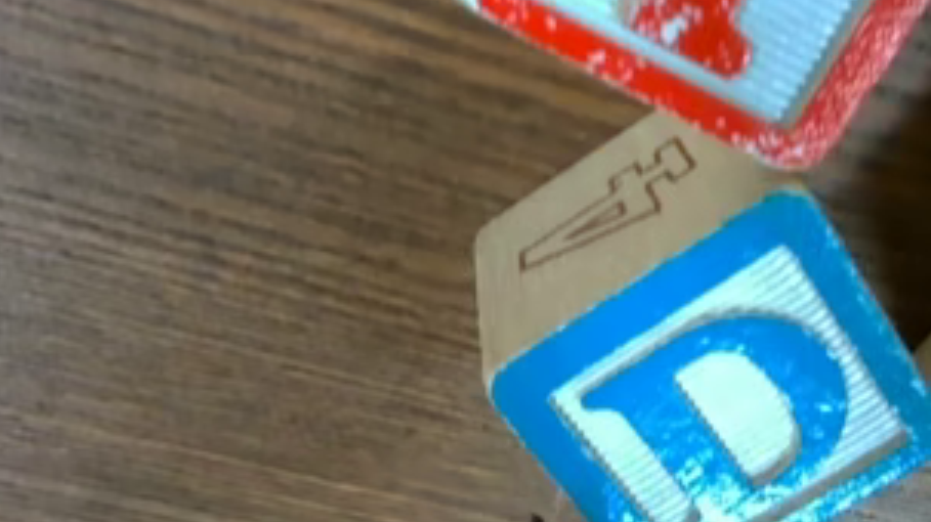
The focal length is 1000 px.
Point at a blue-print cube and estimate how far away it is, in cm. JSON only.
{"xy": [711, 394], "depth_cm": 8.0}
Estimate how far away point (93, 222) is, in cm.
10.2
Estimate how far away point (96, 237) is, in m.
0.102
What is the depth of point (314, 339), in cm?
10.9
